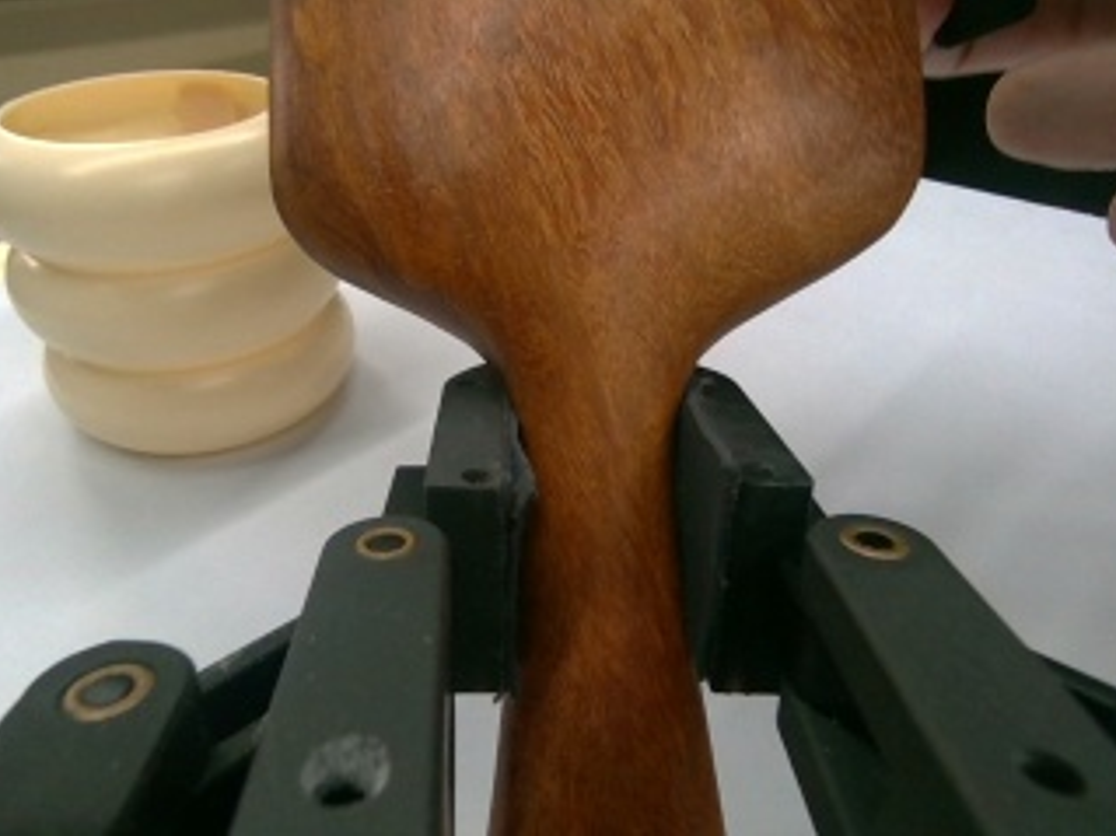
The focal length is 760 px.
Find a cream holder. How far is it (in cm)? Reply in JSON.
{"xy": [190, 320], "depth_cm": 21.6}
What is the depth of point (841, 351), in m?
0.302
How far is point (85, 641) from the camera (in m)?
0.192
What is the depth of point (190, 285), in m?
0.212
